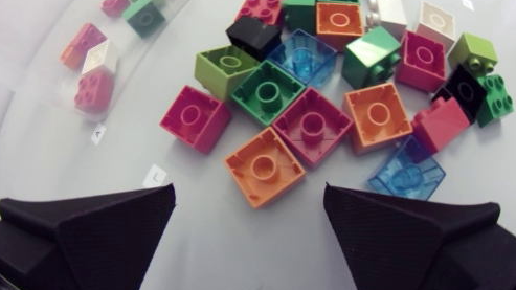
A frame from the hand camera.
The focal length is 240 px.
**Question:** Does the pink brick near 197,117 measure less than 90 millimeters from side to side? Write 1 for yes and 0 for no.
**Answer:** 1

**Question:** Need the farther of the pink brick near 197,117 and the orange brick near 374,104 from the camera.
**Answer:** The pink brick.

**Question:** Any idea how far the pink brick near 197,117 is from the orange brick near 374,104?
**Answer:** 106 millimeters.

